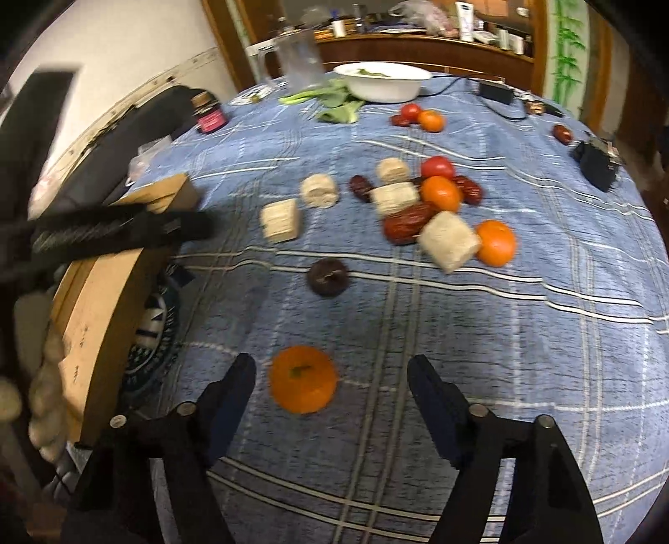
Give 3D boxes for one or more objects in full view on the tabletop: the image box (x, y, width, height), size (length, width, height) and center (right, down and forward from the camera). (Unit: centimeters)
1. beige cube: [418, 211, 63, 62], [3.1, 2.9, 3.1], [7.3, -1.5, 15.4] cm
2. dark brown round chocolate: [306, 257, 44, 40], [2.5, 2.1, 1.7], [-0.4, 0.5, 16.6] cm
3. beige cube: [260, 199, 41, 44], [2.8, 2.4, 2.6], [-4.0, -3.8, 19.7] cm

